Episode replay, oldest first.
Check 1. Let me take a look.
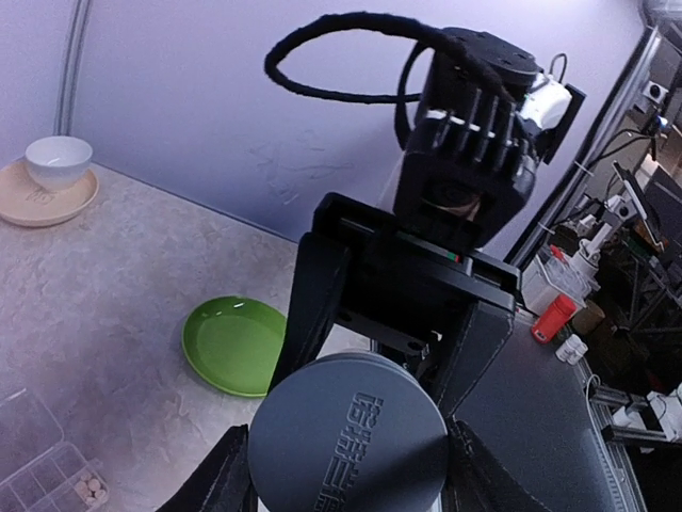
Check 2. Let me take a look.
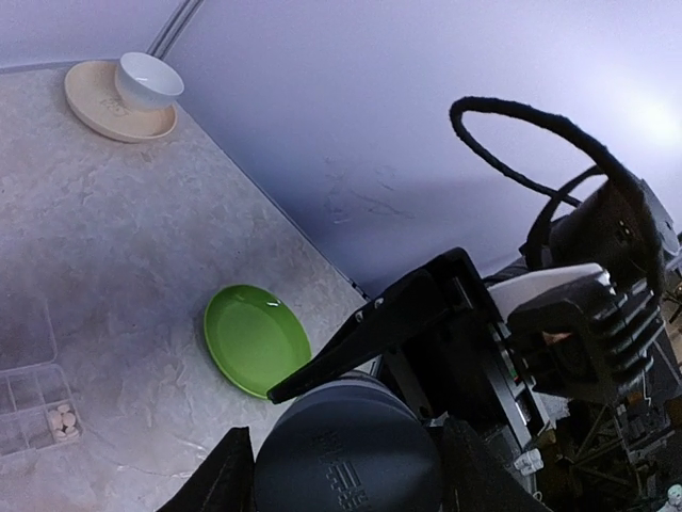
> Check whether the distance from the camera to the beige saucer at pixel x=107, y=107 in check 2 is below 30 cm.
No.
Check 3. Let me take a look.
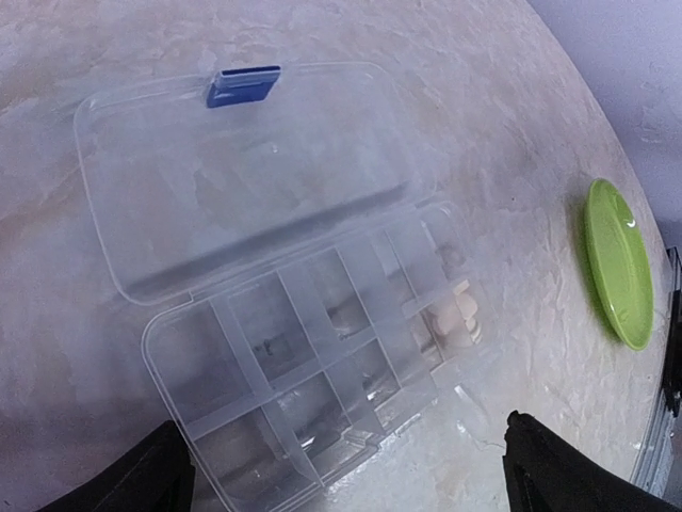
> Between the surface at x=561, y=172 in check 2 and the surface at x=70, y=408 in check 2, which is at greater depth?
The surface at x=561, y=172 in check 2.
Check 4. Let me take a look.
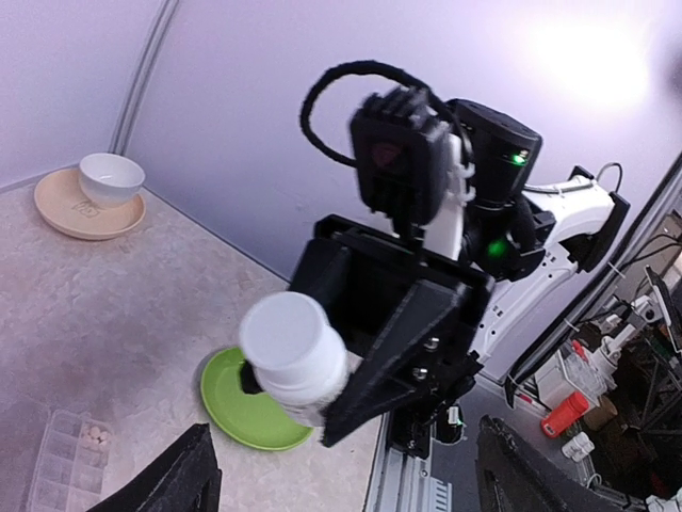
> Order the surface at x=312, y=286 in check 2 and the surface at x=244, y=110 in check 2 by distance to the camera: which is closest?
The surface at x=312, y=286 in check 2.
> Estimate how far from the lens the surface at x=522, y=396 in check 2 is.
15.0 cm.
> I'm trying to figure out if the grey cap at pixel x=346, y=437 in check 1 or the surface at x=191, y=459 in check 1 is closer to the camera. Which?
The grey cap at pixel x=346, y=437 in check 1.
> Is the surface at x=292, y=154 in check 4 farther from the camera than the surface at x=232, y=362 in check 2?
Yes.
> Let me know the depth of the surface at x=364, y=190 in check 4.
15.5 cm.
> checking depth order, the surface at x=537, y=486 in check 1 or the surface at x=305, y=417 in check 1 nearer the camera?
The surface at x=305, y=417 in check 1.
